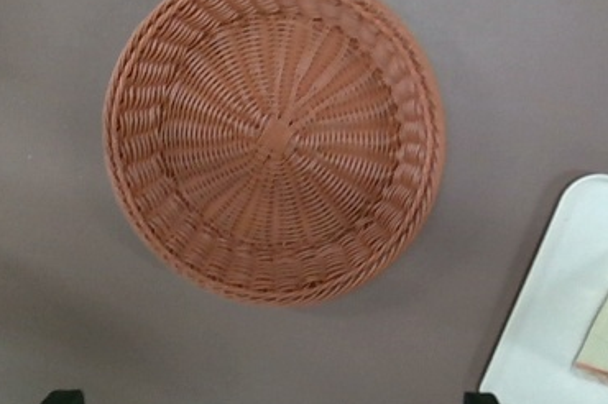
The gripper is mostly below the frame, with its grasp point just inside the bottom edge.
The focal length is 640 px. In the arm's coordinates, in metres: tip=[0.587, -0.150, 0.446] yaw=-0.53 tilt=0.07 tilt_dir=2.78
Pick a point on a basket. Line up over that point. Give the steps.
Basket: at (271, 130)
Going straight down, the gripper lands at: (344, 171)
Offset right in the picture ~ -0.066 m
Offset up in the picture ~ 0.038 m
Picture right, in the arm's axes = (cos(yaw), sin(yaw)) = (cos(-0.53), sin(-0.53)) = (0.863, -0.506)
Picture up, in the arm's axes = (-sin(yaw), cos(yaw)) = (0.506, 0.863)
Move = offset right * picture right + offset up * picture up = -0.066 * (0.863, -0.506) + 0.038 * (0.506, 0.863) = (-0.038, 0.066) m
Goal = tip + move = (0.587, -0.150) + (-0.038, 0.066) = (0.549, -0.084) m
Distance to move = sqrt((-0.038)**2 + 0.066**2) = 0.076 m
Lined up to begin with (within 0.02 m)? 0.076 >= 0.02, so no
